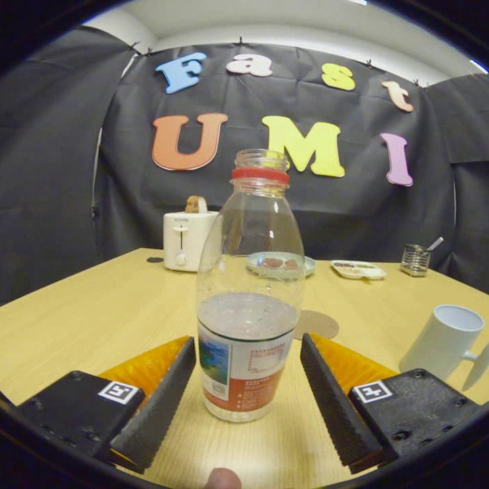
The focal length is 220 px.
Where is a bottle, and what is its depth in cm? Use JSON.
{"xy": [251, 263], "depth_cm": 10.8}
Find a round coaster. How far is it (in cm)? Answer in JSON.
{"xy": [318, 323], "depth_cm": 29.9}
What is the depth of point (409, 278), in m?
0.514
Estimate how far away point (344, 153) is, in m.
0.782
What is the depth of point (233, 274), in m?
0.110
